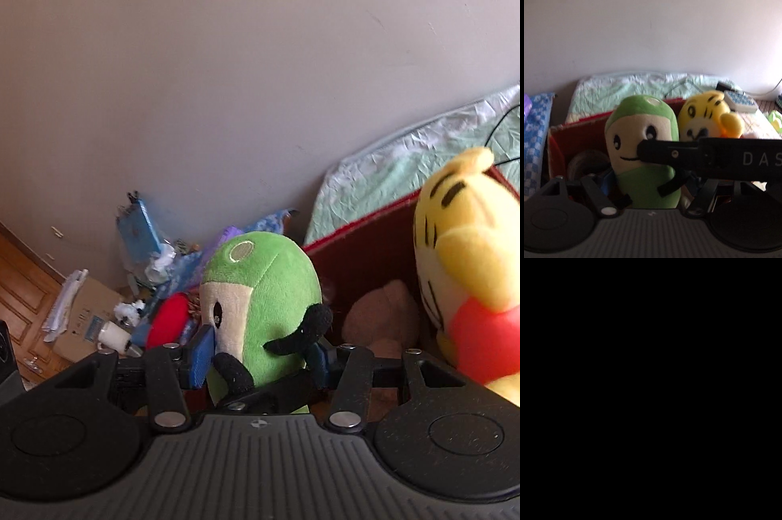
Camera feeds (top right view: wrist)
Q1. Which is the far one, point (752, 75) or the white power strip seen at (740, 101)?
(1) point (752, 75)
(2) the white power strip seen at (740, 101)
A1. (1) point (752, 75)

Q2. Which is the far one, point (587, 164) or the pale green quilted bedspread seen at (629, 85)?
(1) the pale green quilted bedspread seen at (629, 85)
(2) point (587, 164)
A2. (1) the pale green quilted bedspread seen at (629, 85)

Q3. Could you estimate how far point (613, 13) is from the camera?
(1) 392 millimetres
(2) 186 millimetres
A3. (1) 392 millimetres

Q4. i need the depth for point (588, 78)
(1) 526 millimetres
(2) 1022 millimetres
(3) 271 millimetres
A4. (1) 526 millimetres

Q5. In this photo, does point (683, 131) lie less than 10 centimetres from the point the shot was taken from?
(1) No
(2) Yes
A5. (1) No

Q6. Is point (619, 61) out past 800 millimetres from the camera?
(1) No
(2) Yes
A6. (1) No

